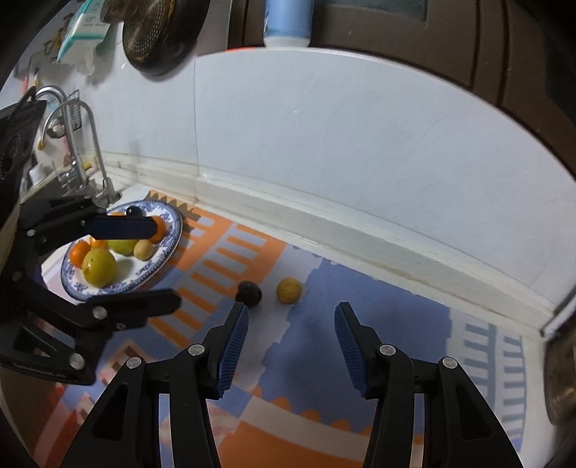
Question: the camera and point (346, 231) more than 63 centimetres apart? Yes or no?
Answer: no

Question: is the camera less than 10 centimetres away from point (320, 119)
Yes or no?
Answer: no

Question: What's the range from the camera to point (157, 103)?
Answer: ~28.1 centimetres

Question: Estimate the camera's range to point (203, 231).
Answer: ~30.2 centimetres

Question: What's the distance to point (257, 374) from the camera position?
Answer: ~17.2 centimetres

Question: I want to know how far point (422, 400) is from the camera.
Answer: ~15.2 centimetres

